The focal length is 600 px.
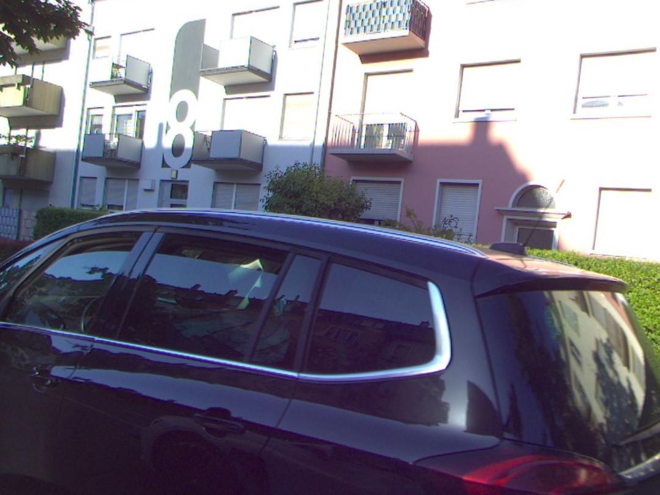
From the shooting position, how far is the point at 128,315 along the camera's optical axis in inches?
97.0

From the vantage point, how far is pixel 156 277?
254 centimetres

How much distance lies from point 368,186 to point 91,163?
12.7 meters

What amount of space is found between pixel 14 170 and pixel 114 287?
2743 cm

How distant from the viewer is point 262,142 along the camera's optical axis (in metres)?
19.8

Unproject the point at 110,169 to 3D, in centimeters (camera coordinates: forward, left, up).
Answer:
(2540, 852, 289)

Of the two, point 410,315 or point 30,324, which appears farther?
point 30,324

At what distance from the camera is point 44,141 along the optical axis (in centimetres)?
2883

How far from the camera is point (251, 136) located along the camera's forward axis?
63.8 ft

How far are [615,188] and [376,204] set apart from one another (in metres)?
6.61

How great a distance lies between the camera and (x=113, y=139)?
25.7 m

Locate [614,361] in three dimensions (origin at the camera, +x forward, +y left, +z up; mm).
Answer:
(1694, -853, -328)

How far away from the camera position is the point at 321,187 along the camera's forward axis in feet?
49.6

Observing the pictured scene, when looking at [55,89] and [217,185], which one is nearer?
[217,185]

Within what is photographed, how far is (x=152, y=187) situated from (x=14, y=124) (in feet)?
36.6

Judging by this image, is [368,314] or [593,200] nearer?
[368,314]

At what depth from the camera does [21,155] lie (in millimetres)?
27006

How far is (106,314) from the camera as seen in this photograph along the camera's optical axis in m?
2.49

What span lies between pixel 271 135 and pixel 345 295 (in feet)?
60.3

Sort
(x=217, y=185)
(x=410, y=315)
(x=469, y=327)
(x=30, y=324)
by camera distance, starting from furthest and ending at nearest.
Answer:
(x=217, y=185) → (x=30, y=324) → (x=410, y=315) → (x=469, y=327)

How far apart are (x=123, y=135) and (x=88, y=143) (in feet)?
5.74

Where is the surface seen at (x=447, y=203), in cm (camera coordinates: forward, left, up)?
(1558, -310, 109)

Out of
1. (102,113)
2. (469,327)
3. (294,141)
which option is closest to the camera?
(469,327)
